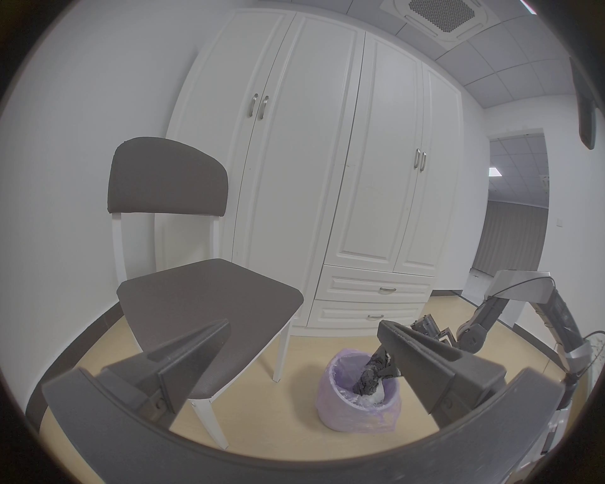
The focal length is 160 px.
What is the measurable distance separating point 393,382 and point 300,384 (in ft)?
1.202

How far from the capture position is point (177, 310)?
262 millimetres

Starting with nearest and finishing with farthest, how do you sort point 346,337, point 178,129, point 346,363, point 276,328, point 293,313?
point 276,328 → point 293,313 → point 346,363 → point 178,129 → point 346,337

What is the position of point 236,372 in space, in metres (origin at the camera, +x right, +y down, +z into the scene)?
(-0.099, 0.197, 0.196)

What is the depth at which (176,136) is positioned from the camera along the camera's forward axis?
20.08 inches

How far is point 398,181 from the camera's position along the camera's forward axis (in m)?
0.680

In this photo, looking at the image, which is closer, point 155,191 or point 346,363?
point 155,191

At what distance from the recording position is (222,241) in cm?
64.8

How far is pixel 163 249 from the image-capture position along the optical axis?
0.611m

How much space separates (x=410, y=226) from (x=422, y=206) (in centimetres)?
12.8

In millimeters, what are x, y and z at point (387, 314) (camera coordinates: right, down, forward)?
(515, 435, 867)

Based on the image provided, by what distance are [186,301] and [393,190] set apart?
86.7 cm

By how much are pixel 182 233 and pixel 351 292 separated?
2.742ft

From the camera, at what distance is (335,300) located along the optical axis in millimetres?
784

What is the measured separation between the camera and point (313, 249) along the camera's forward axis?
2.318ft

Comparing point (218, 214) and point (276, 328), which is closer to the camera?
point (276, 328)

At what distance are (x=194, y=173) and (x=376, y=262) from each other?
83.3 centimetres

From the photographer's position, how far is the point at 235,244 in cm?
65.8

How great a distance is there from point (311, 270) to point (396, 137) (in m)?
0.750

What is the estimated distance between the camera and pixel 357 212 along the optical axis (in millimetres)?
693

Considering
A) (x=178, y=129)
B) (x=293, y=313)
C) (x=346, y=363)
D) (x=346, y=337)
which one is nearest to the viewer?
(x=293, y=313)

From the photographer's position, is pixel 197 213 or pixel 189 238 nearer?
pixel 197 213

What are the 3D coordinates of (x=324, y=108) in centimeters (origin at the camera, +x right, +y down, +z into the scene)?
(9.2, -56.4, 56.2)
